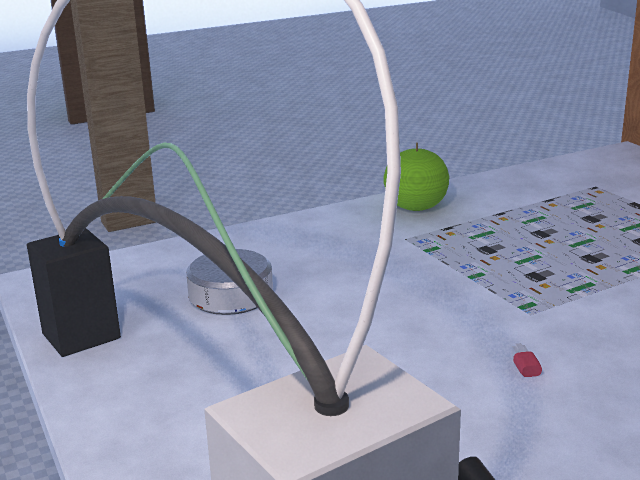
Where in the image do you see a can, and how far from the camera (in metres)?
(219, 288), 0.866 metres

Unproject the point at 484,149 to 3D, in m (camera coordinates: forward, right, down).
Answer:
(3.218, 0.583, -0.321)

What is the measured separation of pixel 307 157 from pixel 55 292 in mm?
2433

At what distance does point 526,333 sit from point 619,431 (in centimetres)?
15.6

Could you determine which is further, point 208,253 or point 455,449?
point 208,253

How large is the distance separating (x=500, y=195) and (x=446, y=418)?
28.04 inches

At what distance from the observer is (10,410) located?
6.013 ft

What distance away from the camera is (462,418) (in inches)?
28.24

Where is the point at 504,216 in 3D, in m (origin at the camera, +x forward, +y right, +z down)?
(1.083, 0.220, -0.028)

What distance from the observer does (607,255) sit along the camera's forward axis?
3.208 feet

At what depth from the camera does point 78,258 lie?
31.24 inches

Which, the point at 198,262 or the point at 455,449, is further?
the point at 198,262

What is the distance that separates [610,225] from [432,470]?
653mm

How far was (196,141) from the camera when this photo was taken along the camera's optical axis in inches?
133.69

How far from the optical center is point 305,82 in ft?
13.59

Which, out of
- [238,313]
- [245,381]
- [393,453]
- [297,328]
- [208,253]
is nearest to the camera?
[393,453]

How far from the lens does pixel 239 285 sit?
1.707 feet

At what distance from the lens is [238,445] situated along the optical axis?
17.80 inches
